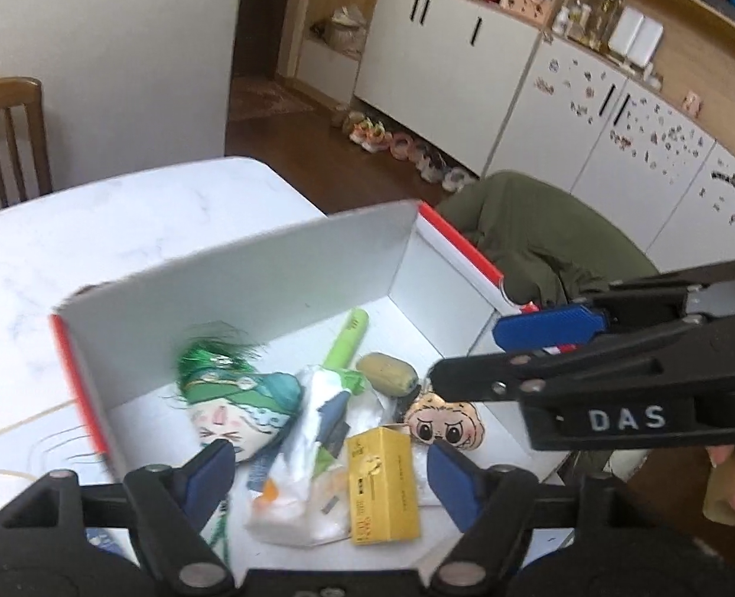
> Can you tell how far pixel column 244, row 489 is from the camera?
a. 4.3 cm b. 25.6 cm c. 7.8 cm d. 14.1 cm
b.
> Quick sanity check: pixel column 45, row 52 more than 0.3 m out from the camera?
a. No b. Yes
b.
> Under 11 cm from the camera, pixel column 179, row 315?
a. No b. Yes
a.
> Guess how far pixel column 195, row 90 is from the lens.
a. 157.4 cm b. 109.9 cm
b.
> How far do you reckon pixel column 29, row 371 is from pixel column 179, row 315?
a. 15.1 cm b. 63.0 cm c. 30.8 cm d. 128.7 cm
a.
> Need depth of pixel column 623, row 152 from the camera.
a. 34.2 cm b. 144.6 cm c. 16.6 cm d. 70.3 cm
b.
